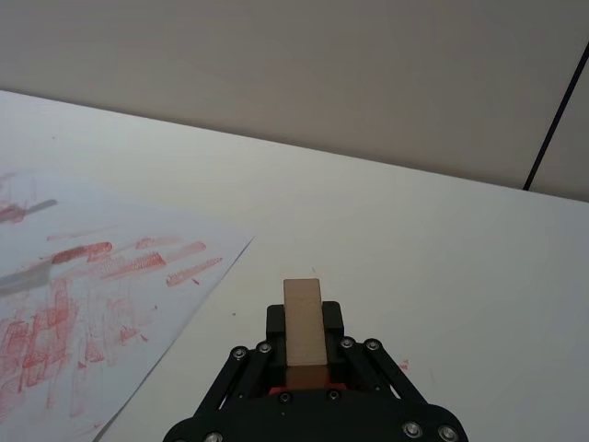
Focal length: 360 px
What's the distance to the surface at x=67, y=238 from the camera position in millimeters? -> ~291 mm
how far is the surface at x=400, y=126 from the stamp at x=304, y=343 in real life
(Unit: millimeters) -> ~258 mm
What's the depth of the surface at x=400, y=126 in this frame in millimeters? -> ~344 mm
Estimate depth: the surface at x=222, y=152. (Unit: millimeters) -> ~396 mm
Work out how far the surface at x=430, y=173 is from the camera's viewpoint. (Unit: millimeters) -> ~350 mm
